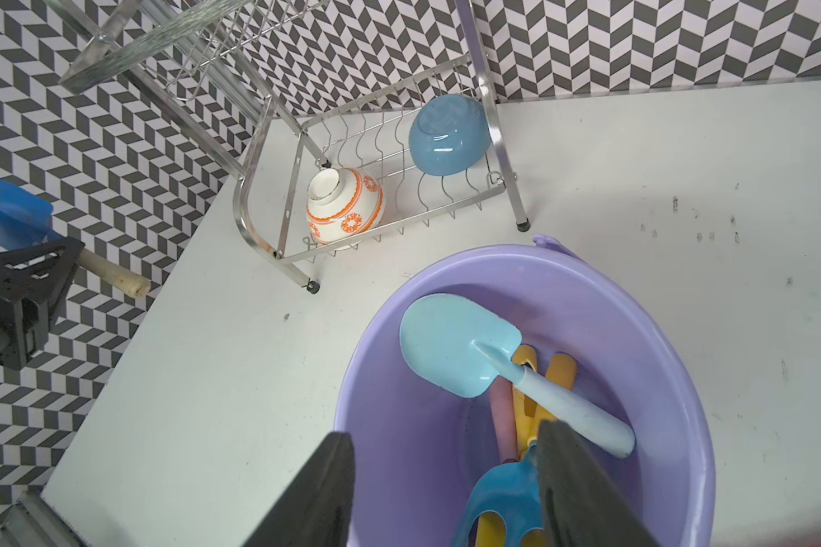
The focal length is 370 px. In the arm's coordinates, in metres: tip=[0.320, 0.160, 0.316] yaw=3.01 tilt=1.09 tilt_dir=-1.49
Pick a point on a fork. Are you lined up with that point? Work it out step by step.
Fork: pixel (500, 493)
Going straight down, the gripper lands at: (550, 481)
Gap right in the image ≈ -0.024 m
Gap up in the image ≈ -0.009 m
Image right, in the arm's axes = (cos(yaw), sin(yaw)) = (cos(3.01), sin(3.01)) = (-0.991, 0.131)
Image up, in the arm's axes = (-sin(yaw), cos(yaw)) = (-0.131, -0.991)
Move = gap right × image right + gap up × image up = -0.024 × (-0.991, 0.131) + (-0.009) × (-0.131, -0.991) = (0.025, 0.006) m
Target = tip + move = (0.320, 0.160) + (0.025, 0.006) = (0.345, 0.166) m
Distance to move = √(0.025² + 0.006²) = 0.026 m
Lined up (within 0.02 m)? 0.026 ≥ 0.02, so no
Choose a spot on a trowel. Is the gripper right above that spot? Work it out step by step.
Trowel: pixel (459, 347)
Going straight down, the gripper lands at: (550, 481)
Gap right in the image ≈ -0.043 m
Gap up in the image ≈ 0.079 m
Image right, in the arm's axes = (cos(yaw), sin(yaw)) = (cos(3.01), sin(3.01)) = (-0.991, 0.131)
Image up, in the arm's axes = (-sin(yaw), cos(yaw)) = (-0.131, -0.991)
Move = gap right × image right + gap up × image up = -0.043 × (-0.991, 0.131) + 0.079 × (-0.131, -0.991) = (0.032, -0.084) m
Target = tip + move = (0.320, 0.160) + (0.032, -0.084) = (0.352, 0.076) m
Distance to move = √(0.032² + (-0.084)²) = 0.090 m
Lined up (within 0.02 m)? 0.090 ≥ 0.02, so no
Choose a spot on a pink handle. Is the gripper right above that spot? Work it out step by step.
Pink handle: pixel (500, 417)
Going straight down, the gripper lands at: (550, 481)
Gap right in the image ≈ -0.031 m
Gap up in the image ≈ 0.043 m
Image right, in the arm's axes = (cos(yaw), sin(yaw)) = (cos(3.01), sin(3.01)) = (-0.991, 0.131)
Image up, in the arm's axes = (-sin(yaw), cos(yaw)) = (-0.131, -0.991)
Move = gap right × image right + gap up × image up = -0.031 × (-0.991, 0.131) + 0.043 × (-0.131, -0.991) = (0.025, -0.047) m
Target = tip + move = (0.320, 0.160) + (0.025, -0.047) = (0.345, 0.113) m
Distance to move = √(0.025² + (-0.047)²) = 0.053 m
Lined up (within 0.02 m)? 0.053 ≥ 0.02, so no
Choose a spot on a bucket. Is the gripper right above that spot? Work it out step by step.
Bucket: pixel (371, 417)
Going straight down, the gripper lands at: (550, 481)
Gap right in the image ≈ -0.099 m
Gap up in the image ≈ 0.030 m
Image right, in the arm's axes = (cos(yaw), sin(yaw)) = (cos(3.01), sin(3.01)) = (-0.991, 0.131)
Image up, in the arm's axes = (-sin(yaw), cos(yaw)) = (-0.131, -0.991)
Move = gap right × image right + gap up × image up = -0.099 × (-0.991, 0.131) + 0.030 × (-0.131, -0.991) = (0.094, -0.043) m
Target = tip + move = (0.320, 0.160) + (0.094, -0.043) = (0.414, 0.117) m
Distance to move = √(0.094² + (-0.043)²) = 0.103 m
Lined up (within 0.02 m)? 0.103 ≥ 0.02, so no
